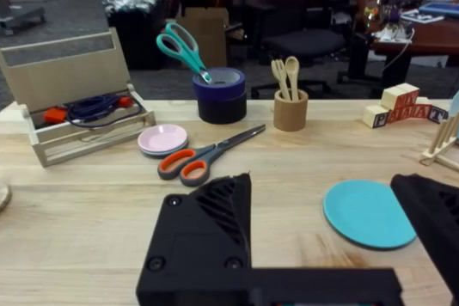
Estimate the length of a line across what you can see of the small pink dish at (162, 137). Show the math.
Real size ~ 8.0 cm
Edge pixels: (137, 141), (187, 135)
Size in pixels = sqrt((187 - 137)**2 + (141 - 135)**2) = 50 px
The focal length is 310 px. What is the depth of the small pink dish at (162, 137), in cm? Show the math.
Depth = focal length * real size / size in pixels = 310 * 8.0 / 50 = 49.6 cm
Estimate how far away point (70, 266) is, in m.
0.34
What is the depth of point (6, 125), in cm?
58.1
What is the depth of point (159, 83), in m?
2.90
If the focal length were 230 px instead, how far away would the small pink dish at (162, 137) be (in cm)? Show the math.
Depth = focal length * real size / size in pixels = 230 * 8.0 / 50 = 36.8 cm
